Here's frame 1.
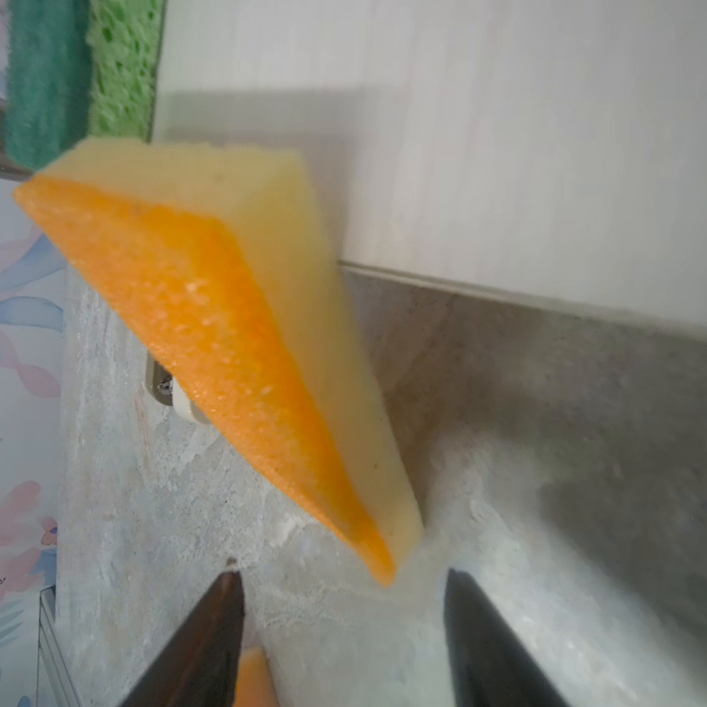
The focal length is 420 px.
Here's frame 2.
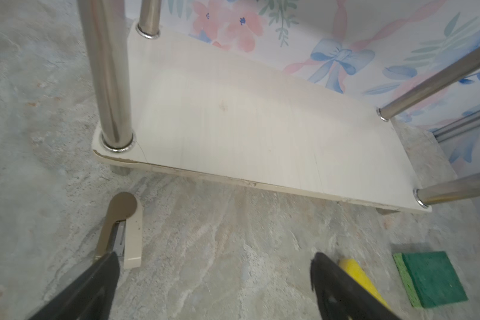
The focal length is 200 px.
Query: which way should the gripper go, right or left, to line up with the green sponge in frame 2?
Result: right
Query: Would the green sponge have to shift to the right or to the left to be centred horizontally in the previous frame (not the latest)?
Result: right
